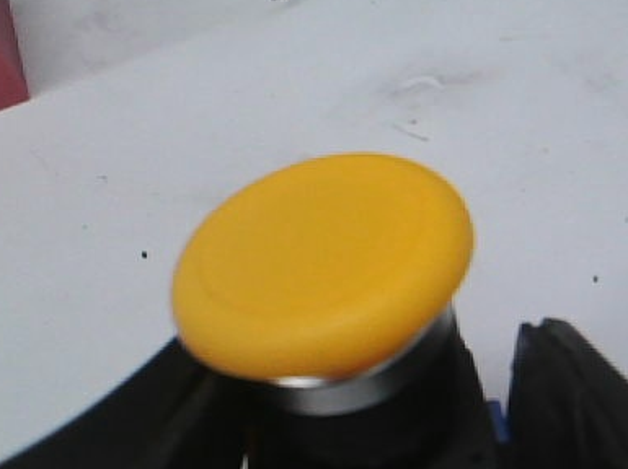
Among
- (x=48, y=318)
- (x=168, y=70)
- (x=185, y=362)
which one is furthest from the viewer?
(x=168, y=70)

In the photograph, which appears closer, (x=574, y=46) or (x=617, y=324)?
(x=617, y=324)

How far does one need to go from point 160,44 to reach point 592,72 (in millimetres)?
135

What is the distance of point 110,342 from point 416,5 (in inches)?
5.55

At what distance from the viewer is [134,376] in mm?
98

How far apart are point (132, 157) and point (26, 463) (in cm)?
15.9

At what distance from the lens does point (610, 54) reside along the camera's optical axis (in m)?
0.226

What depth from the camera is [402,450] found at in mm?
106

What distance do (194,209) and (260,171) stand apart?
0.066 feet

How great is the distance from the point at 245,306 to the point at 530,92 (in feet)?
0.499

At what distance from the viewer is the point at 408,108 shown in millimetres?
225

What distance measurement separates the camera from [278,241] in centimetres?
10.3

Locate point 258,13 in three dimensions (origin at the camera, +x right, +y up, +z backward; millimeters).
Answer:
(-18, 73, -263)

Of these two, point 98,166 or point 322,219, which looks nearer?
point 322,219

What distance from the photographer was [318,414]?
3.99 inches

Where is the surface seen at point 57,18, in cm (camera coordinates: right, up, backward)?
(-8.6, 7.3, -27.7)

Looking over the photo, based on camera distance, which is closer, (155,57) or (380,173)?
(380,173)

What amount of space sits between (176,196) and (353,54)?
0.232 feet

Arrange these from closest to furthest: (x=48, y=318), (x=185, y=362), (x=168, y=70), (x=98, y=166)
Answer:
(x=185, y=362), (x=48, y=318), (x=98, y=166), (x=168, y=70)

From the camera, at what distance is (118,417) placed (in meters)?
0.089

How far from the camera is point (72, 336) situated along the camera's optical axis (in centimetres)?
19.6

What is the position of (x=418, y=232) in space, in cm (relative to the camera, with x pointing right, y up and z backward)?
(1.3, 0.0, -9.9)

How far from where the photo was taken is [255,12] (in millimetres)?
264
